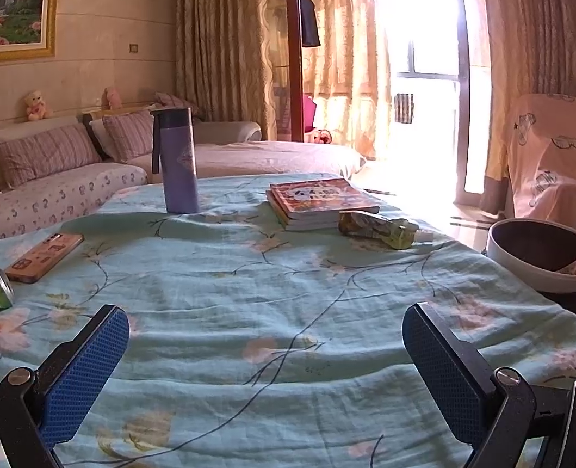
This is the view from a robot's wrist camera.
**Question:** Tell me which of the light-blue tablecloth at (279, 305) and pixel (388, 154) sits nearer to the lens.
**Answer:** The light-blue tablecloth at (279, 305).

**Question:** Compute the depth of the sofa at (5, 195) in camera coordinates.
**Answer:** 1263 millimeters.

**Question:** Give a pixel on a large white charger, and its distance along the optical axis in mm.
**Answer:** Not visible.

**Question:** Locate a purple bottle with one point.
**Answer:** (175, 168)

